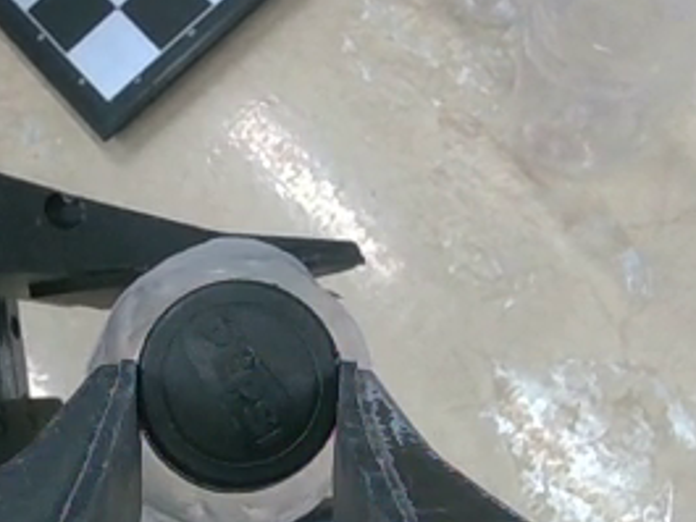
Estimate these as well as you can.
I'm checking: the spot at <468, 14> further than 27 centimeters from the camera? Yes.
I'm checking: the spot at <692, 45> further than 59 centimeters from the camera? No.
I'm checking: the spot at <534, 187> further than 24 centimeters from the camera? Yes.
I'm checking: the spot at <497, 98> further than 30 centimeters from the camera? Yes.
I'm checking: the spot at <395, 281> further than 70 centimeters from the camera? No.
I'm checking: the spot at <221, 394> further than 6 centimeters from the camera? Yes.
